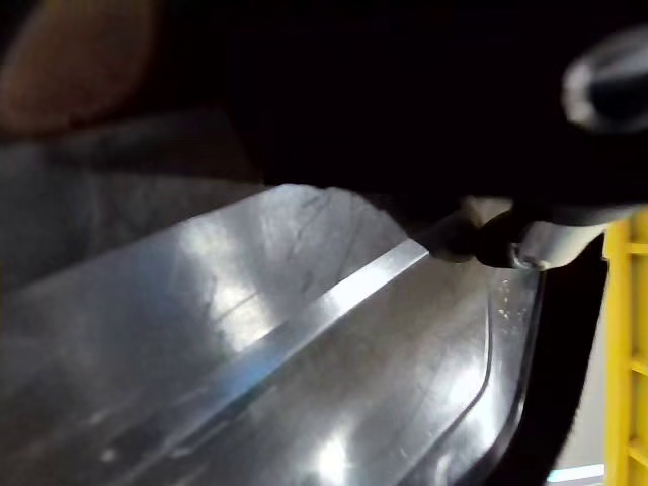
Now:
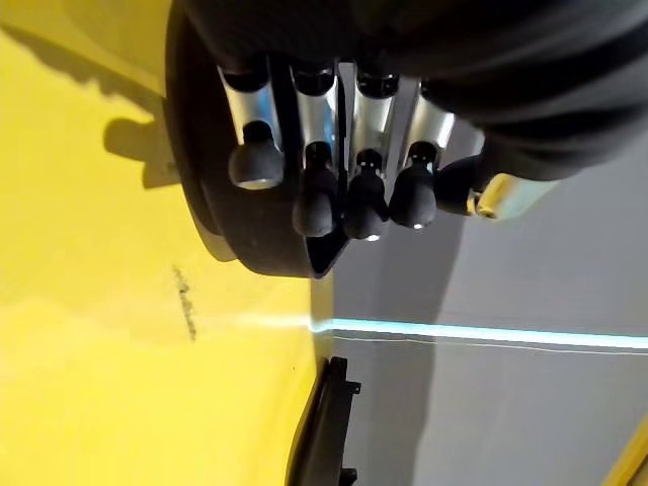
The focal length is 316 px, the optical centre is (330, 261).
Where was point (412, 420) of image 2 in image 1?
out of view
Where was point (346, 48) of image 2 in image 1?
on the gripper
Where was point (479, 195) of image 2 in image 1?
on the gripper
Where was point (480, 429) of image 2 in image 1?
out of view
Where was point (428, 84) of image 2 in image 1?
on the gripper
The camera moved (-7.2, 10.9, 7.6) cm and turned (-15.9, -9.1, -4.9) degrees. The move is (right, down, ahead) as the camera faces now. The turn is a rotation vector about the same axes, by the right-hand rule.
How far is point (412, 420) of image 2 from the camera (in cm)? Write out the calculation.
Match in image 1: out of view, so can't triangulate
Depth ≈ 84.1 cm
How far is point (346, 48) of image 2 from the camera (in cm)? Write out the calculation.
Match in image 1: it moves with the camera, so can't triangulate
Depth ≈ 6.1 cm
